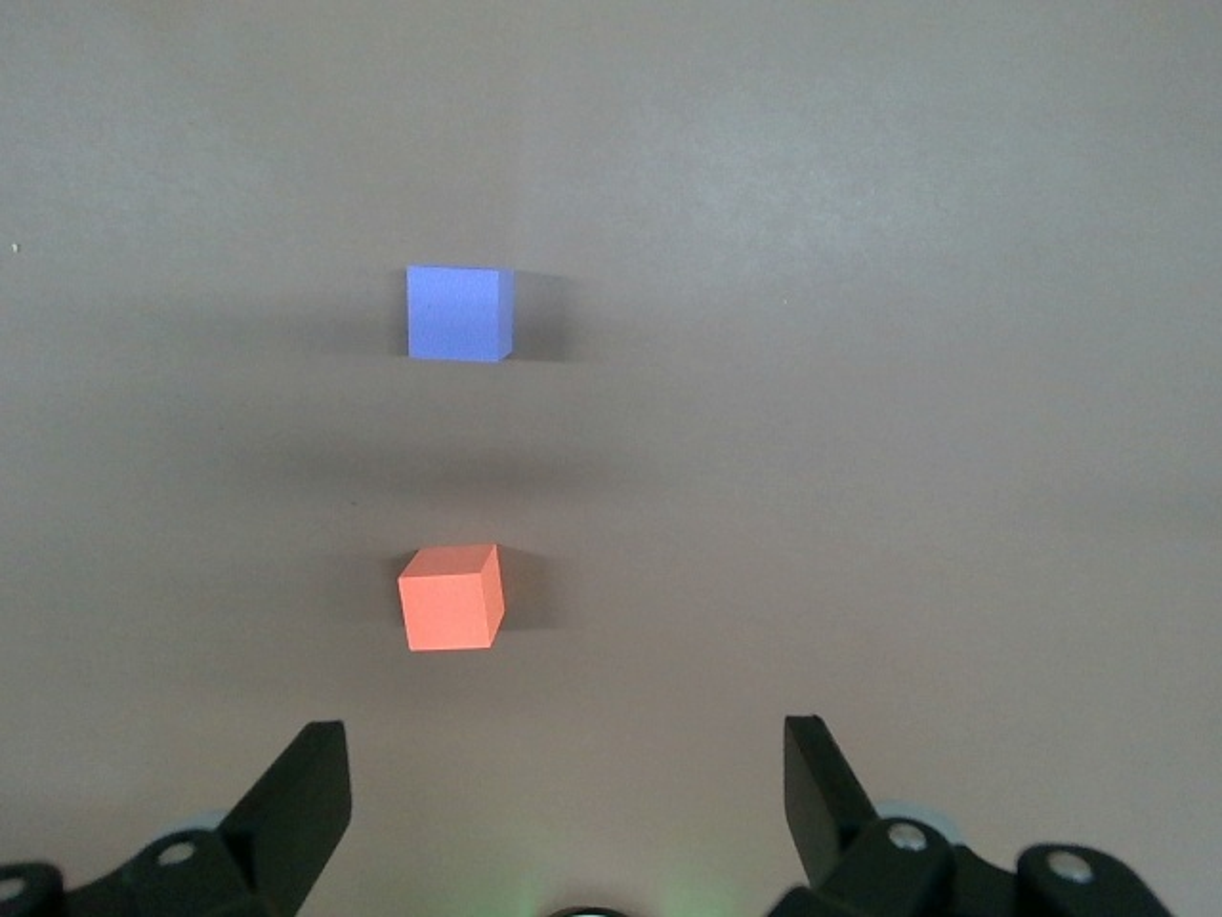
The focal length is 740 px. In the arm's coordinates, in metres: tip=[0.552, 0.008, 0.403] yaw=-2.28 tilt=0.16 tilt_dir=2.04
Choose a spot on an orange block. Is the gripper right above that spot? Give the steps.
Orange block: pixel (449, 597)
Spot straight below the gripper: (627, 402)
Gap right in the picture ≈ -0.129 m
Gap up in the picture ≈ -0.133 m
Picture right, in the arm's axes = (cos(yaw), sin(yaw)) = (cos(-2.28), sin(-2.28)) = (-0.651, -0.759)
Picture up, in the arm's axes = (-sin(yaw), cos(yaw)) = (0.759, -0.651)
Move = gap right × picture right + gap up × picture up = -0.129 × (-0.651, -0.759) + (-0.133) × (0.759, -0.651) = (-0.017, 0.184) m
Goal = tip + move = (0.552, 0.008) + (-0.017, 0.184) = (0.535, 0.192) m
Length of the move = √((-0.017)² + 0.184²) = 0.185 m
Lined up (within 0.02 m)? 0.185 ≥ 0.02, so no
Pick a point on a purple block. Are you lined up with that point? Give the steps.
Purple block: pixel (459, 316)
Spot straight below the gripper: (627, 402)
Gap right in the picture ≈ -0.108 m
Gap up in the picture ≈ 0.068 m
Picture right, in the arm's axes = (cos(yaw), sin(yaw)) = (cos(-2.28), sin(-2.28)) = (-0.651, -0.759)
Picture up, in the arm's axes = (-sin(yaw), cos(yaw)) = (0.759, -0.651)
Move = gap right × picture right + gap up × picture up = -0.108 × (-0.651, -0.759) + 0.068 × (0.759, -0.651) = (0.122, 0.038) m
Goal = tip + move = (0.552, 0.008) + (0.122, 0.038) = (0.674, 0.046) m
Length of the move = √(0.122² + 0.038²) = 0.128 m
Lined up (within 0.02 m)? 0.128 ≥ 0.02, so no
